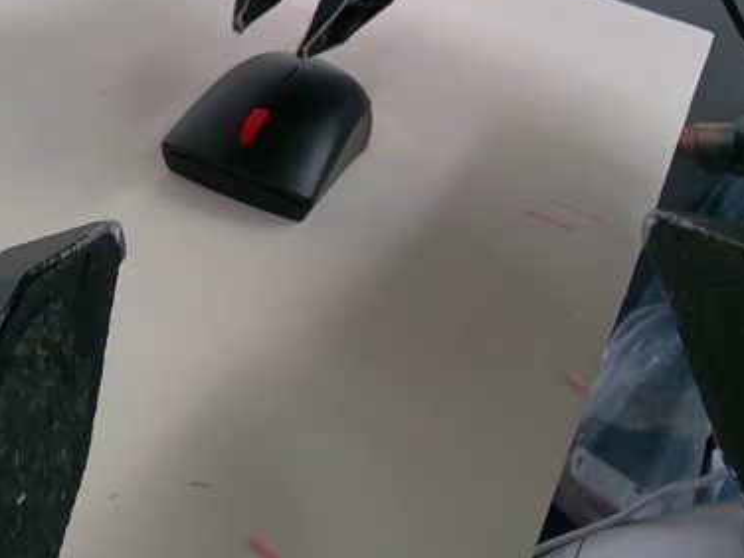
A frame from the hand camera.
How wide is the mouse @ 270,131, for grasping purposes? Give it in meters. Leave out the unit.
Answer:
0.058
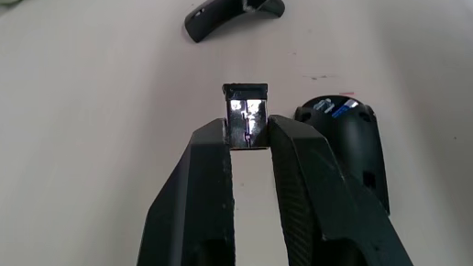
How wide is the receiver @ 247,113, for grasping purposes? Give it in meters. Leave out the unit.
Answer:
0.011
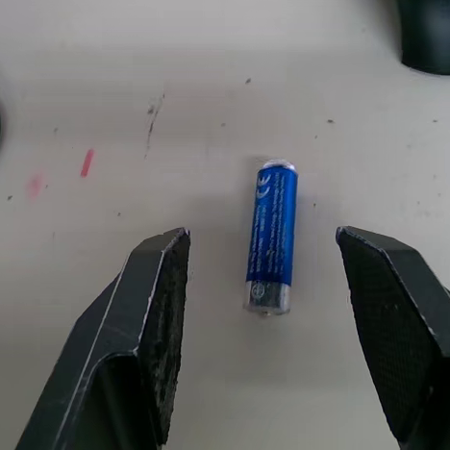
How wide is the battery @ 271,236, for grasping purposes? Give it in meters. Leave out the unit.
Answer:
0.013
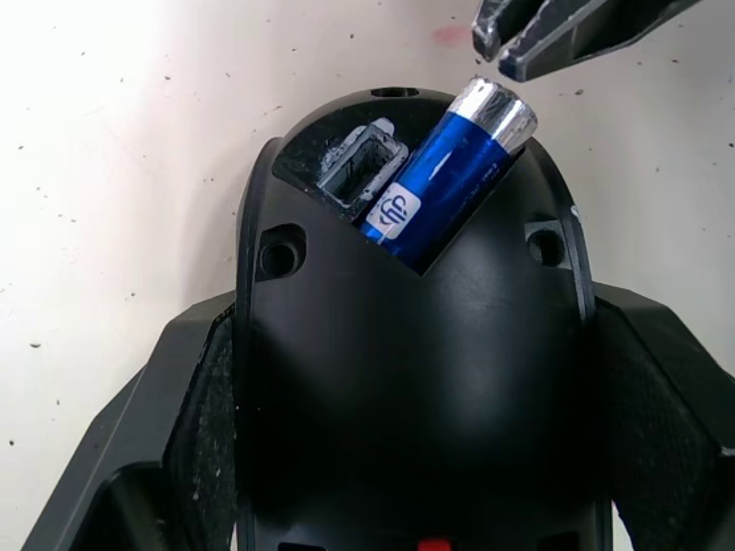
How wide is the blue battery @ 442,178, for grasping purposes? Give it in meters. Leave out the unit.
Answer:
0.012
